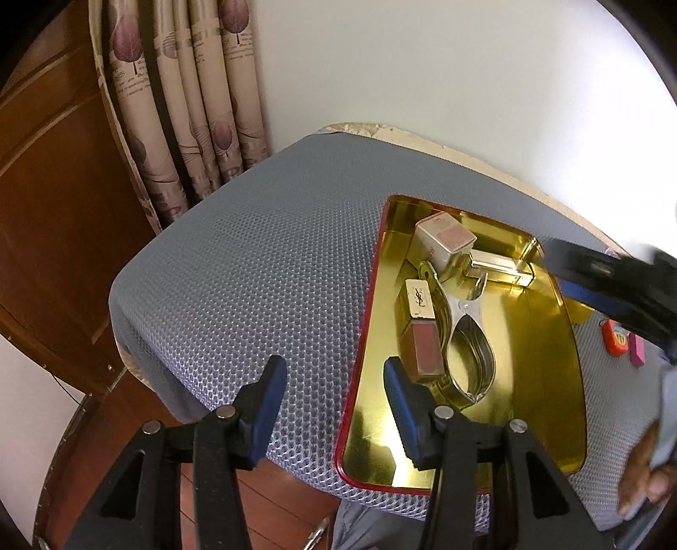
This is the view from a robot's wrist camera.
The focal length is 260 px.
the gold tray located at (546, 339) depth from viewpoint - 17.4 centimeters
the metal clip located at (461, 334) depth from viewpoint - 19.0 centimeters
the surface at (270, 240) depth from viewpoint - 27.0 centimeters
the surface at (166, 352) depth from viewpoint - 19.3 centimeters
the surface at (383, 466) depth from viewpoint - 14.0 centimeters
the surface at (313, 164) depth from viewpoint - 38.3 centimeters
